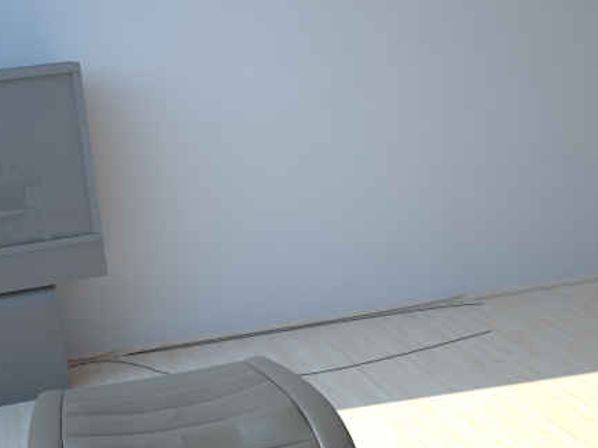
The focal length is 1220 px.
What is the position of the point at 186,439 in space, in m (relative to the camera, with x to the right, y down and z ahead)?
(-0.25, 0.48, 2.72)

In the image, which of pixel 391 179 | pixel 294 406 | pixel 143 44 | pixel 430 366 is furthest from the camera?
pixel 391 179

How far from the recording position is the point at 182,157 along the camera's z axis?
5.87 metres

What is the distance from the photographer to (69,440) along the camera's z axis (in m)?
2.71

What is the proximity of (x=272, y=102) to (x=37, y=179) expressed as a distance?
1.26 meters

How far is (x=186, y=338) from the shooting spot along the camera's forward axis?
6.01 meters

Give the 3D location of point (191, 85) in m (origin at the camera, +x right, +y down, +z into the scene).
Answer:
(-0.51, -0.66, 5.83)

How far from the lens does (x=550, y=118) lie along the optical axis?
6.31 metres

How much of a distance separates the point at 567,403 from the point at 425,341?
3.61ft

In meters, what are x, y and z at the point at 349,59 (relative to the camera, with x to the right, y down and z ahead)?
(0.25, -0.80, 6.00)

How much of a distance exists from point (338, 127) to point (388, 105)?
275 mm

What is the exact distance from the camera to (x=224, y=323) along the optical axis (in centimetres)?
605

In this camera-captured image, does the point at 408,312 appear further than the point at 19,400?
Yes

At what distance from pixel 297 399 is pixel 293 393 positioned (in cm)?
4

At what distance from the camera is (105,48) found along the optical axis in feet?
18.7

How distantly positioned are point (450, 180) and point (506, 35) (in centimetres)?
78

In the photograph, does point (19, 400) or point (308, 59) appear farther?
point (308, 59)

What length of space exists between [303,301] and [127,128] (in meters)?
1.24

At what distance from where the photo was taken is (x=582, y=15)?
247 inches

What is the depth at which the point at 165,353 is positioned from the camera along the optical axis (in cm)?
591

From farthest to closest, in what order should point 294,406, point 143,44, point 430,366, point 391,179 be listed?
point 391,179 → point 143,44 → point 430,366 → point 294,406

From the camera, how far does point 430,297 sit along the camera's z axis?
20.7ft

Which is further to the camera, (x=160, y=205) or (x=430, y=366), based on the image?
(x=160, y=205)
